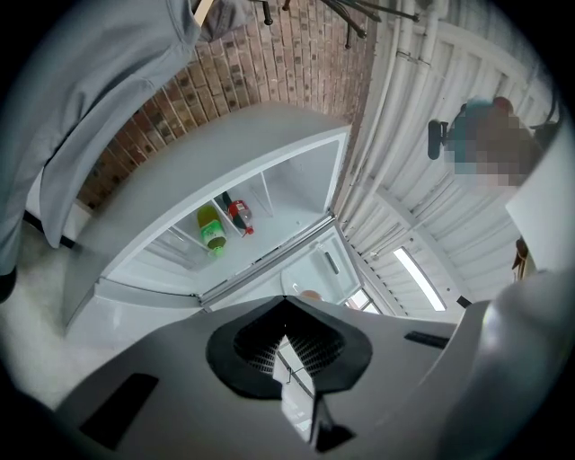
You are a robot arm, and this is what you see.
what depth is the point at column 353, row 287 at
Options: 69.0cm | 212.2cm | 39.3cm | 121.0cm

69.0cm

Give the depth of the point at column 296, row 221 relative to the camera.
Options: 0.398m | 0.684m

0.684m

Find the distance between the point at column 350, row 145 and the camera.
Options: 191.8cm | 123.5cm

123.5cm

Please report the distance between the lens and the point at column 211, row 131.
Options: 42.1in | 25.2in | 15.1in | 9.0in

15.1in

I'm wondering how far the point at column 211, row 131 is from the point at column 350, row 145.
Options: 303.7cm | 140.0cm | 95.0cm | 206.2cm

140.0cm

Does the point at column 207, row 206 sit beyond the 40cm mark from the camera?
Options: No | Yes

Yes

